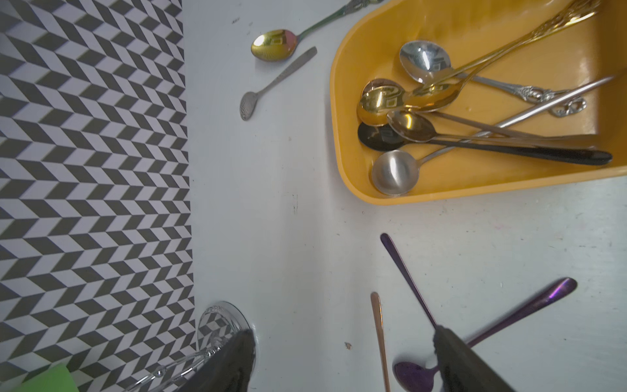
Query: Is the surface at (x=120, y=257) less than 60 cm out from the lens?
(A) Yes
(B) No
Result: (A) Yes
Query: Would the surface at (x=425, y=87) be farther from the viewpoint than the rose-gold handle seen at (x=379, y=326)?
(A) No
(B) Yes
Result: (A) No
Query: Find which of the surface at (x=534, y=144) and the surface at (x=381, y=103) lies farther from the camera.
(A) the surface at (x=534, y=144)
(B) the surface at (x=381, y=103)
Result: (B) the surface at (x=381, y=103)
